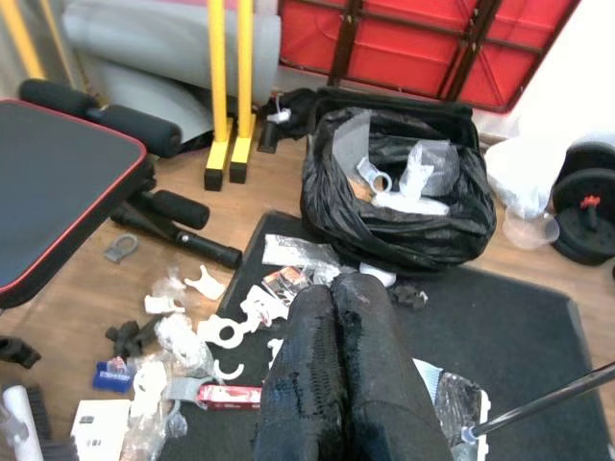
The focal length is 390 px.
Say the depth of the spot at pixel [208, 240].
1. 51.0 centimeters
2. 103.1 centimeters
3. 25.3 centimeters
2

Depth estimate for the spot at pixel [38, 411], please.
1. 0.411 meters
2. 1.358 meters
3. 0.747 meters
3

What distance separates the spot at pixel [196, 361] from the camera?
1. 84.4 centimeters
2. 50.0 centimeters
1

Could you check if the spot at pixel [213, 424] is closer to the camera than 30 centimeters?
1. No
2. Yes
1

